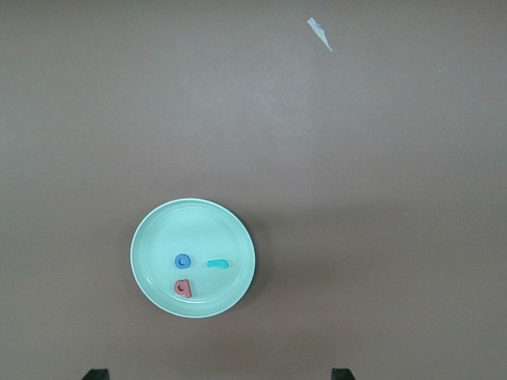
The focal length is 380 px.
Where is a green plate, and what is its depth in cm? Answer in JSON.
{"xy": [198, 230], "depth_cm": 60.2}
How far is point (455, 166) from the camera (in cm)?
56.9
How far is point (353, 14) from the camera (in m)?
0.525
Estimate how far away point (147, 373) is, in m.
0.672
